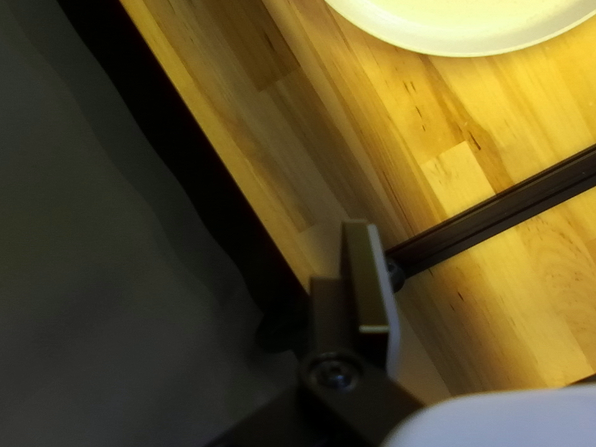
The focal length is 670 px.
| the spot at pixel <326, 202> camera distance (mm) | 482 |
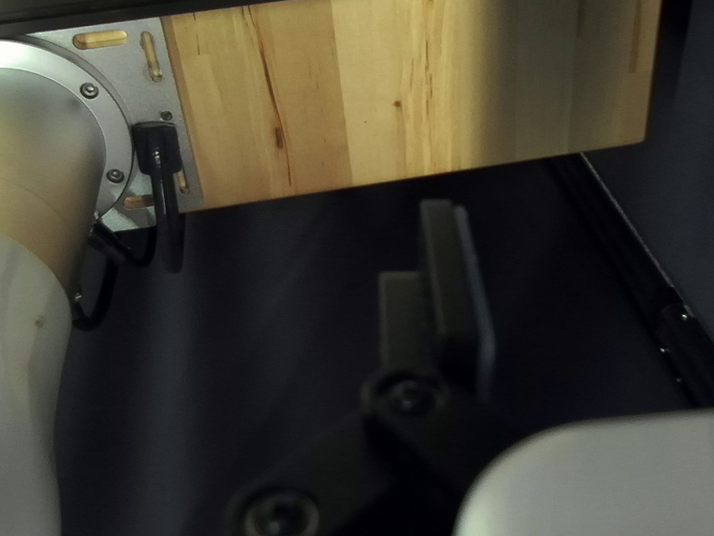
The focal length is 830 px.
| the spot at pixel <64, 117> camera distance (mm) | 420 |
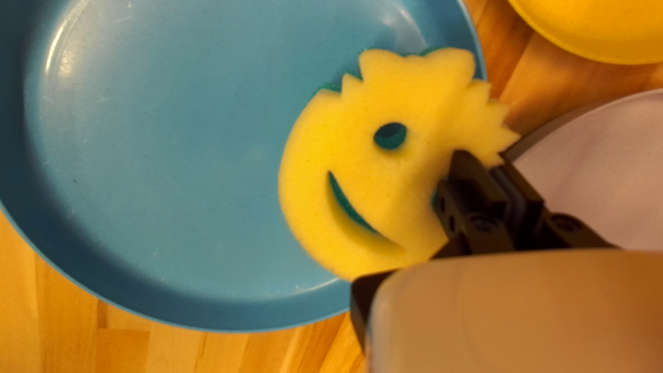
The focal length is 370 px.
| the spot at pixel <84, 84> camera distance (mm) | 176 |
